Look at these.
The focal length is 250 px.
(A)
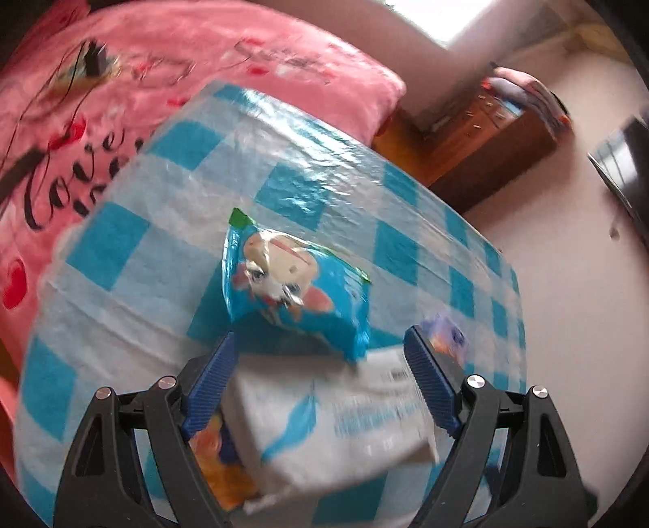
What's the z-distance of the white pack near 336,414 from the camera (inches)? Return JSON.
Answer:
{"result_in": 4.8}
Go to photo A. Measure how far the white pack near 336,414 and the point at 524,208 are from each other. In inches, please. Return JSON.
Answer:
{"result_in": 54.1}
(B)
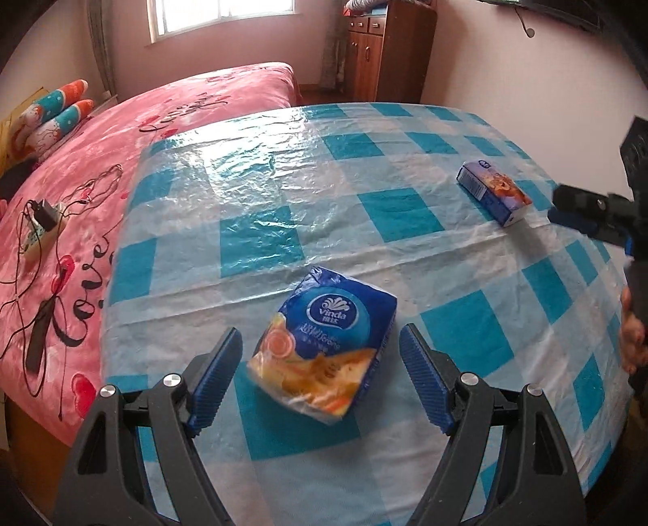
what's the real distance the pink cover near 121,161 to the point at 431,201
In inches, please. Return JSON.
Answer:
{"result_in": 27.0}
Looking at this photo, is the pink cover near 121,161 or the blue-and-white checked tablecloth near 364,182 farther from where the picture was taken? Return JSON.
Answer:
{"result": "pink cover"}
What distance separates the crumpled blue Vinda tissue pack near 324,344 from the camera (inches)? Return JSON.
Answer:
{"result_in": 4.6}
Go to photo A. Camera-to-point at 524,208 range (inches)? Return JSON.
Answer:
{"result_in": 36.9}
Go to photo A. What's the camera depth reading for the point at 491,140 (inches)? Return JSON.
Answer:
{"result_in": 39.4}
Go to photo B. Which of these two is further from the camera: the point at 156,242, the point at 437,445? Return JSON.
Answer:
{"result": "point at 156,242"}
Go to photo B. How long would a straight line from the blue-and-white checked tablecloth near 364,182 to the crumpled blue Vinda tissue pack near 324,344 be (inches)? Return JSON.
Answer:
{"result_in": 6.0}
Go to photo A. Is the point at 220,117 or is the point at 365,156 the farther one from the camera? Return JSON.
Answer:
{"result": "point at 365,156"}
